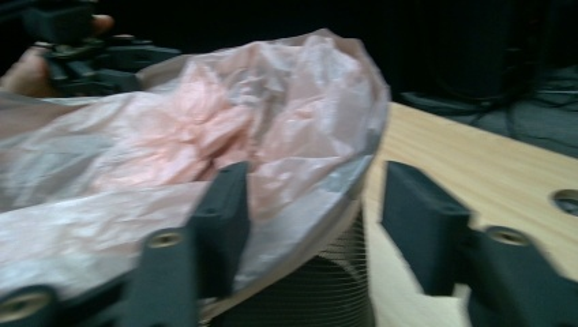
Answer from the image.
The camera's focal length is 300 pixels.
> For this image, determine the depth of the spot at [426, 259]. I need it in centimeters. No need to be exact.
7 cm.
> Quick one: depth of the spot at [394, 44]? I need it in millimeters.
1575 mm.
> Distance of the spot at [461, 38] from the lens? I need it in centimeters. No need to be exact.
144 cm.
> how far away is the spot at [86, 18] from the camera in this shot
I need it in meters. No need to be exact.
0.30 m.
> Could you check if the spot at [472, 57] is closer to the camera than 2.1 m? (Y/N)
Y.
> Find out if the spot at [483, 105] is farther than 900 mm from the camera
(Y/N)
Y.
